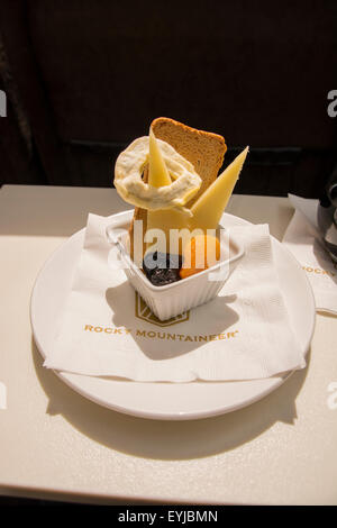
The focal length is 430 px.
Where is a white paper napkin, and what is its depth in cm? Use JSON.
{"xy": [189, 336], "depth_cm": 25.5}
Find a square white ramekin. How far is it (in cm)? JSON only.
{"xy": [175, 290], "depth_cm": 23.8}
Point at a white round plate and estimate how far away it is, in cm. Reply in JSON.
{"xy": [165, 393], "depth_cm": 22.6}
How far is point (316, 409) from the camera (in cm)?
24.0
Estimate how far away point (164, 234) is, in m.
0.261
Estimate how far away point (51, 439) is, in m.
0.226
